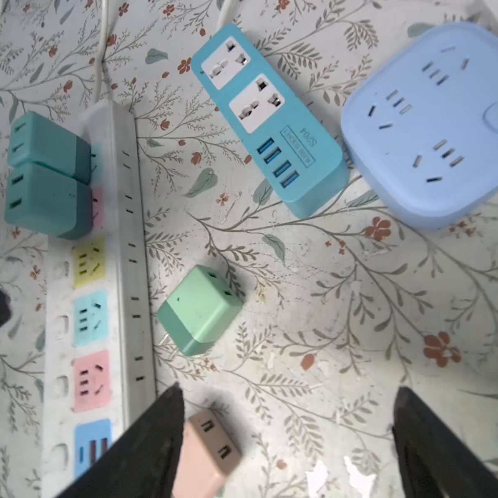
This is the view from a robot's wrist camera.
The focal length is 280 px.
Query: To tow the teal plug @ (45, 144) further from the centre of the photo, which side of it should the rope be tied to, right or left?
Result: left
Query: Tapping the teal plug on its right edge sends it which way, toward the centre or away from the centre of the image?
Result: away from the centre
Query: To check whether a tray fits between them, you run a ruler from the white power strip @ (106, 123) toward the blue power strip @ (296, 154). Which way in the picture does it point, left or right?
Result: right
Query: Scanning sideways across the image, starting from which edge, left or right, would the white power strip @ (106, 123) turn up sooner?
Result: left
